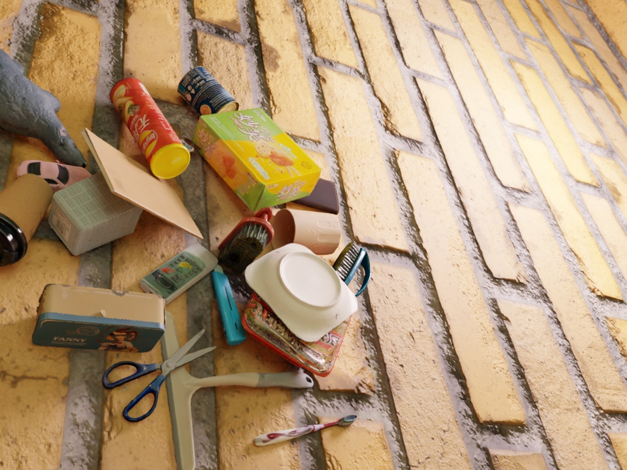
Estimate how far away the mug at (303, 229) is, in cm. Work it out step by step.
Edges: (271, 224), (341, 232)
Physical span parallel to the image plane ≈ 13.1 cm
Span in pixels = √((341 − 271)² + (232 − 224)²) = 70 px
Focal length ≈ 600 px
Depth = focal length × physical span ÷ span in pixels = 600 × 13.1 ÷ 70 = 112.3 cm
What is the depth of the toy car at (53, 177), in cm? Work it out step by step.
Edges: (20, 163), (89, 176)
Physical span parallel to the image plane ≈ 11.3 cm
Span in pixels = √((89 − 20)² + (176 − 163)²) = 70 px
Depth = focal length × physical span ÷ span in pixels = 600 × 11.3 ÷ 70 = 96.9 cm
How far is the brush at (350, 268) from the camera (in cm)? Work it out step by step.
Edges: (339, 255), (366, 288)
Physical span parallel to the image plane ≈ 7.9 cm
Span in pixels = √((366 − 339)² + (288 − 255)²) = 43 px
Depth = focal length × physical span ÷ span in pixels = 600 × 7.9 ÷ 43 = 110.2 cm
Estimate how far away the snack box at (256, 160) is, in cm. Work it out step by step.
Edges: (215, 113), (296, 199)
Physical span parallel to the image plane ≈ 22.8 cm
Span in pixels = √((296 − 215)² + (199 − 113)²) = 118 px
Depth = focal length × physical span ÷ span in pixels = 600 × 22.8 ÷ 118 = 115.9 cm
